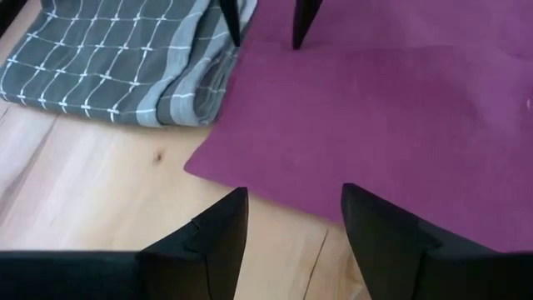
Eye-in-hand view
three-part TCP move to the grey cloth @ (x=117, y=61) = left: 15.3 centimeters, up: 5.0 centimeters and forward: 17.0 centimeters
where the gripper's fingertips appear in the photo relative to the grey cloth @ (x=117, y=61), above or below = below
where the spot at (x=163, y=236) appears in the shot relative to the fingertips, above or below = below
